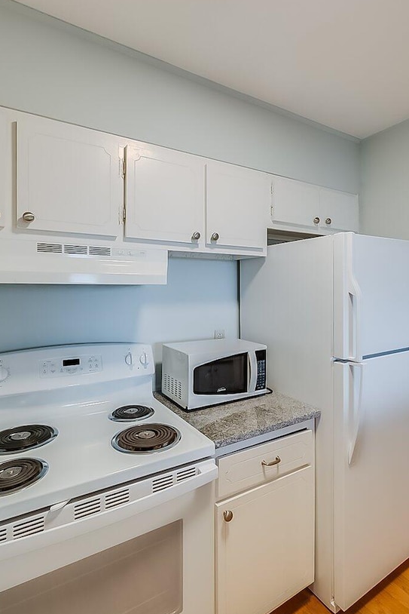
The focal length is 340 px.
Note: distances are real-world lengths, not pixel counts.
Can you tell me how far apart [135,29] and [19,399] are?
5.40 feet

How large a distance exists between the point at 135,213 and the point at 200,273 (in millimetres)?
643

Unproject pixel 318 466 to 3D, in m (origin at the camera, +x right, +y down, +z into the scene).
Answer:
(0.54, 0.75, 1.66)

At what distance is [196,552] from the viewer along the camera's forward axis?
1281 mm

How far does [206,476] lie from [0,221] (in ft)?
3.86

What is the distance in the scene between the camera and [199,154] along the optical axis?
1768 mm

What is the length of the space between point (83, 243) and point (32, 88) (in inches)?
25.9

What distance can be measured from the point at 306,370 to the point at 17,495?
4.12ft

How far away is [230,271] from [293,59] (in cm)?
116

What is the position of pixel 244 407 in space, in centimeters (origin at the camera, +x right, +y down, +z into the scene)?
(19, 48, 167)

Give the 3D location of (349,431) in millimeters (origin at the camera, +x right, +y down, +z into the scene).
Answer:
(636, 544, 1524)

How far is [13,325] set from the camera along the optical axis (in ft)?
5.00

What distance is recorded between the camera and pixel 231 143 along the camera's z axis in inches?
73.7

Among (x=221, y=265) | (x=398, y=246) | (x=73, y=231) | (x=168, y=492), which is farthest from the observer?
(x=221, y=265)

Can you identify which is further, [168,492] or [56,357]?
[56,357]

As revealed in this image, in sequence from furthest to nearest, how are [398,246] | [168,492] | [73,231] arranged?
[398,246], [73,231], [168,492]

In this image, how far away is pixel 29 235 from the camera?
1305 millimetres

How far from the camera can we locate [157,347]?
1.92 metres

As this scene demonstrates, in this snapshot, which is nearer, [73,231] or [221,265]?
[73,231]

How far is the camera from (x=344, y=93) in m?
1.84

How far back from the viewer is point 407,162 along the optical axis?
7.04ft

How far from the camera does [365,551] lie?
1.64 meters

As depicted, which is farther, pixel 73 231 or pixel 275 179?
pixel 275 179
